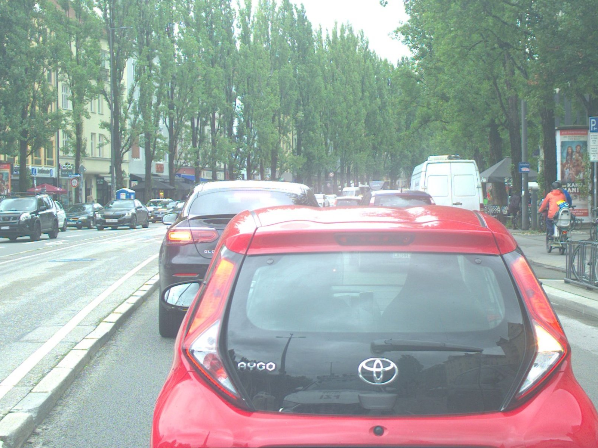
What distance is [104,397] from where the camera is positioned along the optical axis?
9.35 metres

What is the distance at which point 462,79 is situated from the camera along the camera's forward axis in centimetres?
5305

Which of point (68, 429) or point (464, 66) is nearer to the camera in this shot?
point (68, 429)

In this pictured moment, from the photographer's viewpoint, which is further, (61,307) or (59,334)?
(61,307)

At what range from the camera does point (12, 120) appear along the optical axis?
73182mm

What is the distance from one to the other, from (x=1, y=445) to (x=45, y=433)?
0.79m

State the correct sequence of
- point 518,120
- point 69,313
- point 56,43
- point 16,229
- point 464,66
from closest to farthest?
point 69,313 → point 16,229 → point 464,66 → point 518,120 → point 56,43

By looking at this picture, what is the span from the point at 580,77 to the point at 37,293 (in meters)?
18.2

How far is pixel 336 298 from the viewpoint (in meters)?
5.41

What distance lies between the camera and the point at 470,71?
2065 inches

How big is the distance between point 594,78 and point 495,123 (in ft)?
64.0

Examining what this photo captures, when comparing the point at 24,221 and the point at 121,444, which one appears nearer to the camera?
the point at 121,444

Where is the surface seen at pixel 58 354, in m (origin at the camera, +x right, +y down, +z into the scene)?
(-2.08, 1.13, 11.06)

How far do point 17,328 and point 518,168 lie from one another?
1799 inches

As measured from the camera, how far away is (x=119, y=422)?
27.9 ft

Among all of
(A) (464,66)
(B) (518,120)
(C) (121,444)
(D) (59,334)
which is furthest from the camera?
(B) (518,120)

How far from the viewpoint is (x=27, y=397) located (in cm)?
877

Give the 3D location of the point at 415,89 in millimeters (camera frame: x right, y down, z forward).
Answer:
(7147, -8262, 78919)

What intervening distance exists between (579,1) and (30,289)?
15.8 metres

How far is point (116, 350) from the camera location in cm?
1209

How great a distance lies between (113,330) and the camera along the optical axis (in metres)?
13.2

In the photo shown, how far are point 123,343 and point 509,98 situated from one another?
43981 millimetres

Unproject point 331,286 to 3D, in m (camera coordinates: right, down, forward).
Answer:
(0.14, 0.28, 5.66)
